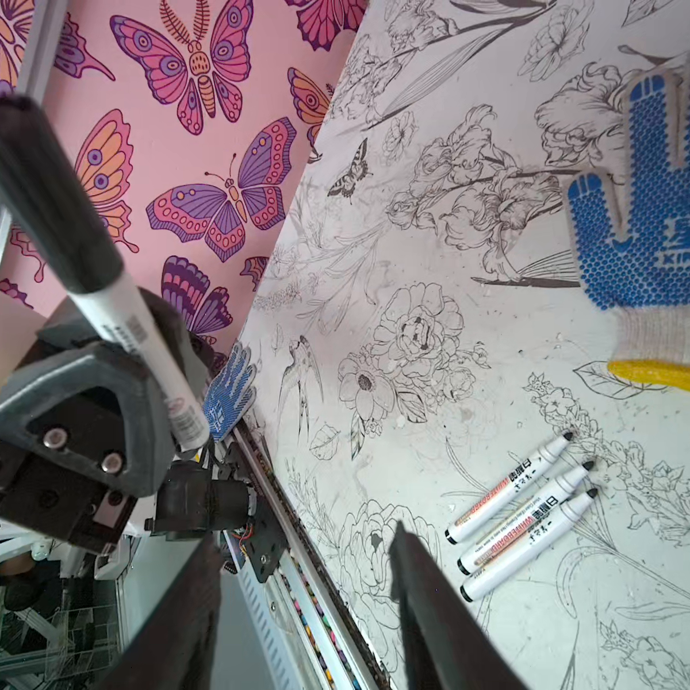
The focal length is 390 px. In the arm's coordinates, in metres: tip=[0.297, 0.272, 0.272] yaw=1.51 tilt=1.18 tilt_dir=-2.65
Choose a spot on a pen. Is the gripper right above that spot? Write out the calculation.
Pen: pixel (539, 461)
Going straight down, the gripper lands at: (628, 536)
Offset right in the picture: about -0.036 m
Offset up in the picture: about 0.046 m
Picture right, in the arm's axes = (cos(yaw), sin(yaw)) = (cos(1.51), sin(1.51)) = (0.061, 0.998)
Picture up, in the arm's axes = (-sin(yaw), cos(yaw)) = (-0.998, 0.061)
Move = offset right * picture right + offset up * picture up = -0.036 * (0.061, 0.998) + 0.046 * (-0.998, 0.061) = (-0.048, -0.033) m
Goal = tip + move = (0.297, 0.272) + (-0.048, -0.033) = (0.249, 0.239) m
Length of the move = sqrt((-0.048)^2 + (-0.033)^2) = 0.058 m
Lined up (within 0.02 m)? 0.058 >= 0.02, so no
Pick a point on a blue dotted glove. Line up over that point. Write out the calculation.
Blue dotted glove: pixel (669, 271)
Going straight down, the gripper lands at: (628, 536)
Offset right in the picture: about 0.067 m
Offset up in the picture: about 0.144 m
Picture right, in the arm's axes = (cos(yaw), sin(yaw)) = (cos(1.51), sin(1.51)) = (0.061, 0.998)
Picture up, in the arm's axes = (-sin(yaw), cos(yaw)) = (-0.998, 0.061)
Move = offset right * picture right + offset up * picture up = 0.067 * (0.061, 0.998) + 0.144 * (-0.998, 0.061) = (-0.140, 0.076) m
Goal = tip + move = (0.297, 0.272) + (-0.140, 0.076) = (0.157, 0.348) m
Length of the move = sqrt((-0.140)^2 + 0.076^2) = 0.159 m
Lined up already (within 0.02 m)? 0.159 >= 0.02, so no
